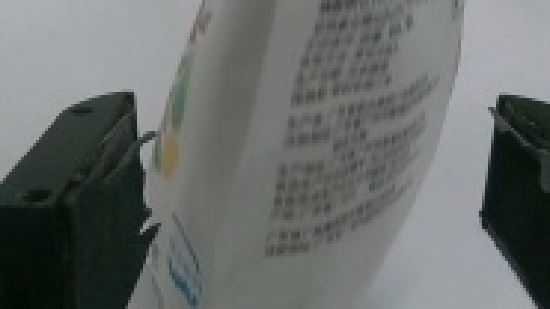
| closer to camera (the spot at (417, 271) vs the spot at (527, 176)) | the spot at (527, 176) |
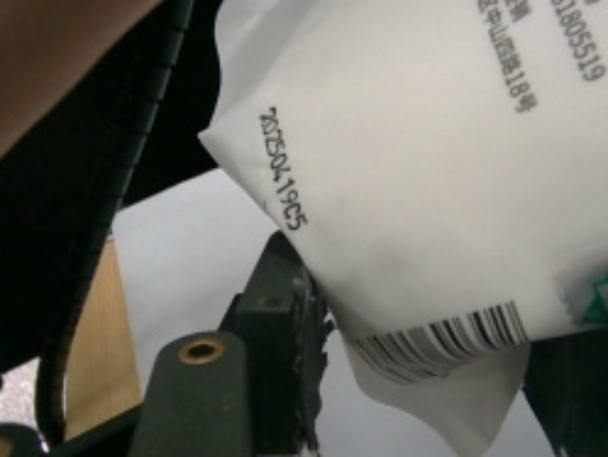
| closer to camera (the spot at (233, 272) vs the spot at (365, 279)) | the spot at (365, 279) |
